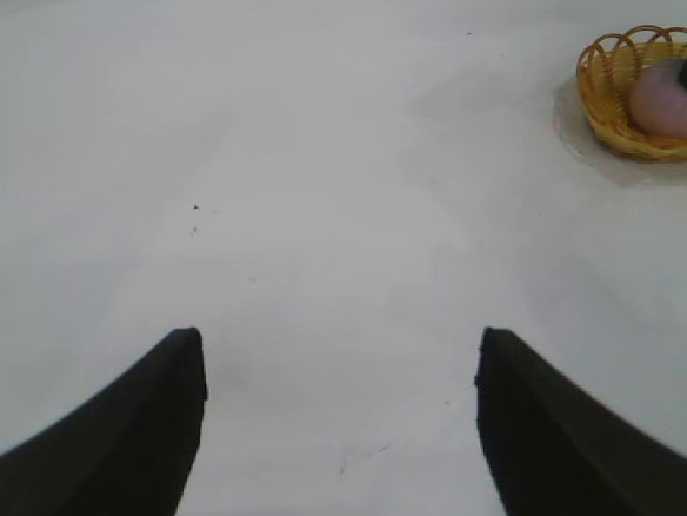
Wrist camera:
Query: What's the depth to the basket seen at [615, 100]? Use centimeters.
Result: 45.3 cm
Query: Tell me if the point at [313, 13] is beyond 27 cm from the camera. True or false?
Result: True
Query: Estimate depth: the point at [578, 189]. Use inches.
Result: 17.1 in
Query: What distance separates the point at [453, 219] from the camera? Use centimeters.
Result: 42.0 cm
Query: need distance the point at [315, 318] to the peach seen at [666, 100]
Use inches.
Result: 10.9 in
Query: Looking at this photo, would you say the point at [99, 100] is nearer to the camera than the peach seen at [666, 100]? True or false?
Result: False
